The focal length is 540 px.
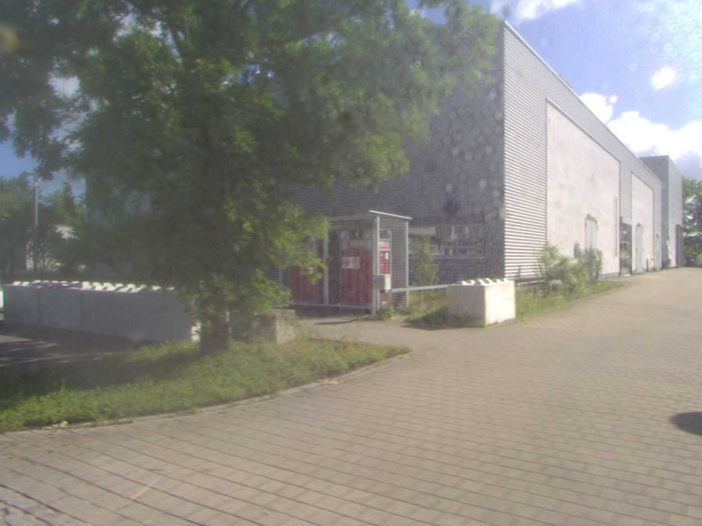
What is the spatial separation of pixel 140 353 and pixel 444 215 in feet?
40.7

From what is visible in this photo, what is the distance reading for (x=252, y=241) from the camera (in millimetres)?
6514

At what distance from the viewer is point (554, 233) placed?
2183 centimetres

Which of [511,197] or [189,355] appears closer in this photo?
[189,355]

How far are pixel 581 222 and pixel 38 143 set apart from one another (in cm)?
2337

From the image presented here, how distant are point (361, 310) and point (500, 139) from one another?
7.82 meters

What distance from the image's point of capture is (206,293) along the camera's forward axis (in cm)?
669

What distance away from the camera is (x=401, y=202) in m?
19.5

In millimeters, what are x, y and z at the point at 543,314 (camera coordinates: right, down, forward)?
(4437, 1131, 12061)

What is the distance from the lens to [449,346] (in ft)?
27.1

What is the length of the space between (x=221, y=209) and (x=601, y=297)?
1367cm

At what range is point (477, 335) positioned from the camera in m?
9.27

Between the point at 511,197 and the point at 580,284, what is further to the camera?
the point at 580,284

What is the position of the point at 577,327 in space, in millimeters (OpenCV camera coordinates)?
(4375, 1202, 10042)

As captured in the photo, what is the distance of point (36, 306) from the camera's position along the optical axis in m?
12.2

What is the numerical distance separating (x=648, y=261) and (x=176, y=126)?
47516 millimetres

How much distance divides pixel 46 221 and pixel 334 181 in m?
22.0

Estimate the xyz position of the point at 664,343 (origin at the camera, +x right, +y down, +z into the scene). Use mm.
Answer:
(5035, 1250, 8221)

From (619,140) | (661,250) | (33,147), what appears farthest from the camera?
(661,250)

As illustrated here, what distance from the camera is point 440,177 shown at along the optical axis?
60.9ft

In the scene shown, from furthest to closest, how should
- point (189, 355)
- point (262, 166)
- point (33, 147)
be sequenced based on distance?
point (33, 147) → point (189, 355) → point (262, 166)

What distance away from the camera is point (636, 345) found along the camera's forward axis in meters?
8.19
